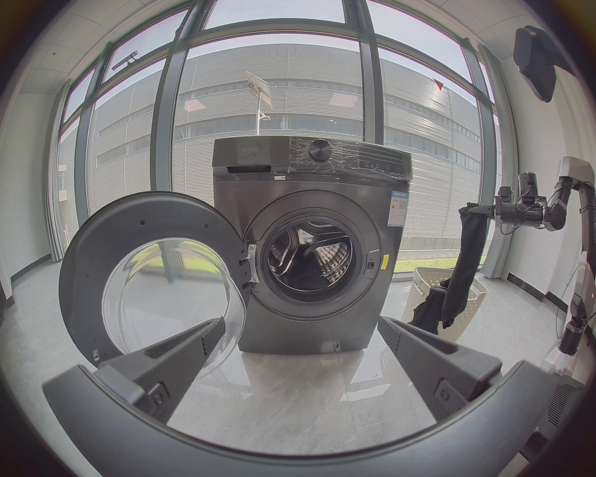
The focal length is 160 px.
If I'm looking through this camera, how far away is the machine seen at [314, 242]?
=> The camera is 0.513 metres from the machine seen at [314, 242].
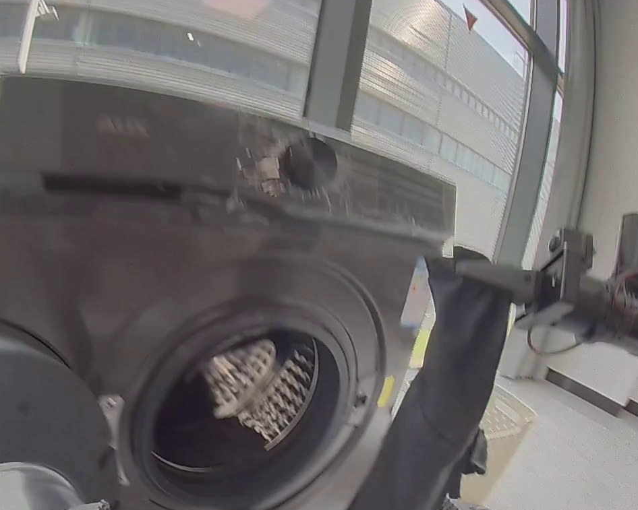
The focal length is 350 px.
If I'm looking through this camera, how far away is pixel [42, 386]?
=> The camera is 0.159 metres from pixel [42, 386].
